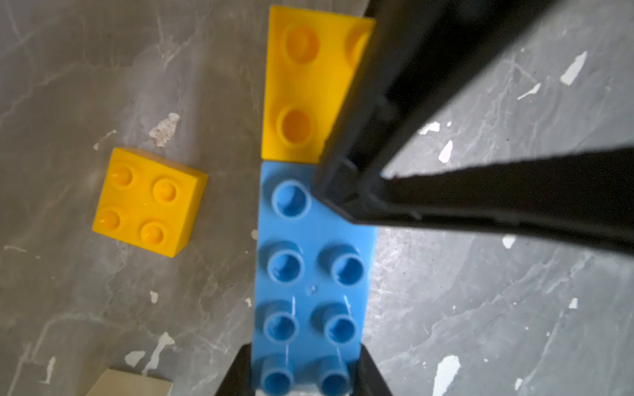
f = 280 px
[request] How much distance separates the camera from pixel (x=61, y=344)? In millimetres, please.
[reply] The distance between the lens and pixel (x=61, y=344) is 118 millimetres.
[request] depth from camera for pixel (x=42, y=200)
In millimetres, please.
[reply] The depth of pixel (x=42, y=200) is 110 millimetres.
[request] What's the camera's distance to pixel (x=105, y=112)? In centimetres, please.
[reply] The camera is separated from pixel (x=105, y=112) by 11.0 centimetres.
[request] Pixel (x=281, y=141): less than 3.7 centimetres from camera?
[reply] No
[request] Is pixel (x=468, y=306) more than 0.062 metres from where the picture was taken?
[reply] Yes
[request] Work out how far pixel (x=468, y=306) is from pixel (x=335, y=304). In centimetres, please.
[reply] Pixel (x=335, y=304) lies at a distance from pixel (x=468, y=306) of about 10.6 centimetres.
